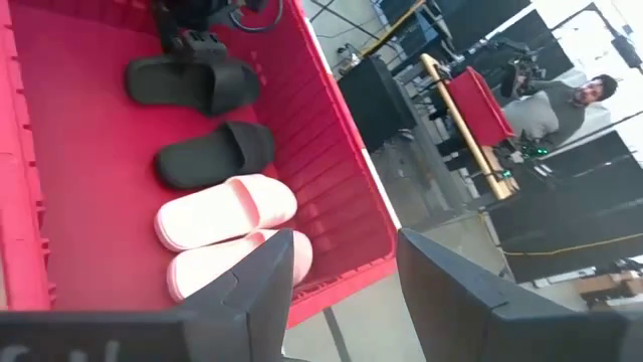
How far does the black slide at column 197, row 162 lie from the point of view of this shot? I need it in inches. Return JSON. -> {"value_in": 20.2}
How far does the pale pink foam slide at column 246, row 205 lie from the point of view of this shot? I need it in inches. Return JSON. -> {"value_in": 20.6}
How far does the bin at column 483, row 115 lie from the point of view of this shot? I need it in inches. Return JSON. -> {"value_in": 80.8}
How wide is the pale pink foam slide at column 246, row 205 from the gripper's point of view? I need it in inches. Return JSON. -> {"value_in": 3.3}
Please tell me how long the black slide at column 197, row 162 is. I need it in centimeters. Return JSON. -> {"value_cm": 20.8}
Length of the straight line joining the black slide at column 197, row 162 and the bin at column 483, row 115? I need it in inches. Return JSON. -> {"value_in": 79.4}
